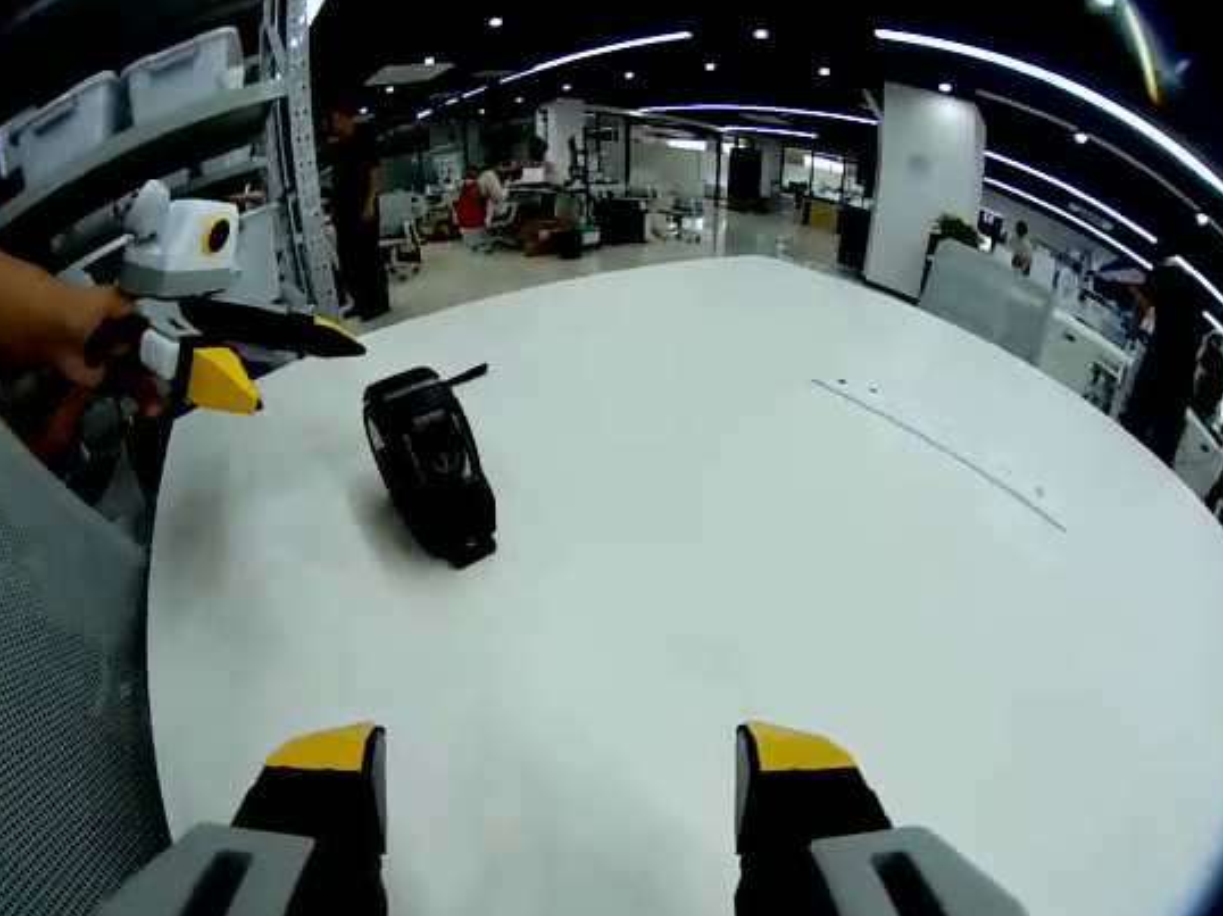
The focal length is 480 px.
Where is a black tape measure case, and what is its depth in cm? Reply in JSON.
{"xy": [417, 426], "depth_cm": 22.3}
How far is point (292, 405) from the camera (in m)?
0.418
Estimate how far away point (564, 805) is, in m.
0.153
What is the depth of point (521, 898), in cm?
12.4
